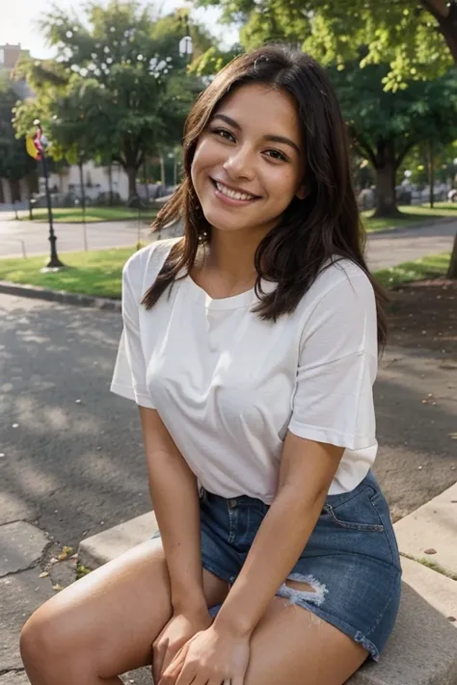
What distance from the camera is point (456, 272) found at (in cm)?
1019

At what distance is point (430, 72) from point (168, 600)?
10.9 m

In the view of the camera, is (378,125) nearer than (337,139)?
No

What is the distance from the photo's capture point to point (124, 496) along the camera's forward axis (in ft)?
11.9

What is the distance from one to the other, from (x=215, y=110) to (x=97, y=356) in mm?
5135

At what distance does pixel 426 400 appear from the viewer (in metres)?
5.03

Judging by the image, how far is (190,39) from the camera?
57.4 feet

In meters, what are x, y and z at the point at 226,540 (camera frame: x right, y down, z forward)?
(-0.01, 0.53, 1.85)

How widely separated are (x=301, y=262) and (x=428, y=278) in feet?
30.4

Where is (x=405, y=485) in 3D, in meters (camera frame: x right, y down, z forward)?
(0.92, 0.74, 3.57)

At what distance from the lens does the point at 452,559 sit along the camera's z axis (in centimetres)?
251

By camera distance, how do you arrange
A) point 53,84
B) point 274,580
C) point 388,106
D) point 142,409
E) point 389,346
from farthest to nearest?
1. point 53,84
2. point 388,106
3. point 389,346
4. point 142,409
5. point 274,580

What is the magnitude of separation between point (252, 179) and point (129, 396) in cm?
76

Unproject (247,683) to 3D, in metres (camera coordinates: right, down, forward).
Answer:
(0.04, 0.72, 1.46)

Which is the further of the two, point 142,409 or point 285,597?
point 142,409

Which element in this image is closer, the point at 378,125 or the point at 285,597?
the point at 285,597

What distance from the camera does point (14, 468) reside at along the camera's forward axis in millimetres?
4047

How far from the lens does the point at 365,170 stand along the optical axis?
149 ft

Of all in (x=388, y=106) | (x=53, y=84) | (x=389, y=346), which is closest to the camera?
(x=389, y=346)

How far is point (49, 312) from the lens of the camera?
9.59m

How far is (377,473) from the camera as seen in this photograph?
12.2 feet

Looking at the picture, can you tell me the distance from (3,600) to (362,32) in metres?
8.89

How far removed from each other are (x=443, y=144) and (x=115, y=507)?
85.3 ft
